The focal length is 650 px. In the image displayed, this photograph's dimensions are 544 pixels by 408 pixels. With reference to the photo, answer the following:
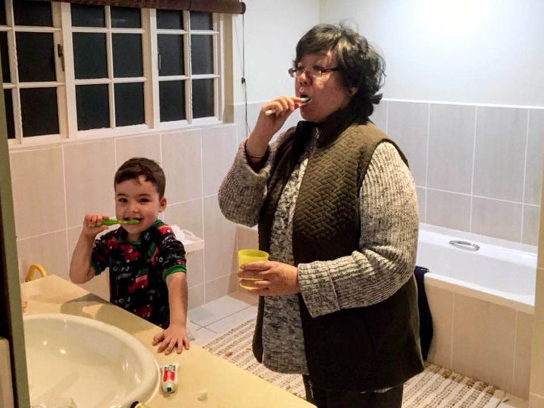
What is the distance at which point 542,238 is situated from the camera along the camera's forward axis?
2239 mm

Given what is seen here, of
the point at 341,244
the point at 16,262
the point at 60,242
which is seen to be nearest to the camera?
the point at 16,262

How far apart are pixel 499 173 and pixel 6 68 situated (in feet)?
8.08

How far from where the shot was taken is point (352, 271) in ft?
4.52

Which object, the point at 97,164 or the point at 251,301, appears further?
the point at 251,301

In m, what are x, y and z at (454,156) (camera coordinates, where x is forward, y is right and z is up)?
(3.63, 1.01, 0.26)

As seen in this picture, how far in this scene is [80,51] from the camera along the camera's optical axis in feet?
9.66

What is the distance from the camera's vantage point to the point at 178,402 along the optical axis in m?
1.13

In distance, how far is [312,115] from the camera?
153cm

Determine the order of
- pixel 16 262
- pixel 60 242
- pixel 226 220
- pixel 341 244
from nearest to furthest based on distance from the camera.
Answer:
1. pixel 16 262
2. pixel 341 244
3. pixel 60 242
4. pixel 226 220

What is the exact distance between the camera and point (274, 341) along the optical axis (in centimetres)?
155

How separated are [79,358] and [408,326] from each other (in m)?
0.74

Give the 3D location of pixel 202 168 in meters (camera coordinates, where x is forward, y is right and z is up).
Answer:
(3.49, -0.38, 0.19)

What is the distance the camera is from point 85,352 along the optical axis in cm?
131

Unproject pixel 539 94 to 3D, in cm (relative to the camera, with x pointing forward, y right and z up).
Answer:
(328, 134, 55)

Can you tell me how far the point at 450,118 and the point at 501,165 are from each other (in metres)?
0.39

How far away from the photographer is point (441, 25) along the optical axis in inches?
142

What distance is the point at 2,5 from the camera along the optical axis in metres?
2.61

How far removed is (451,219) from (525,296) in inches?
30.1

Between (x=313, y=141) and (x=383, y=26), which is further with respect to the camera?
(x=383, y=26)

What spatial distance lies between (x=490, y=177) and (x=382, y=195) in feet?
7.60

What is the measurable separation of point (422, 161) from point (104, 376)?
2.89 meters

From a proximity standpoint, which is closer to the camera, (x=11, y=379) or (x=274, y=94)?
(x=11, y=379)
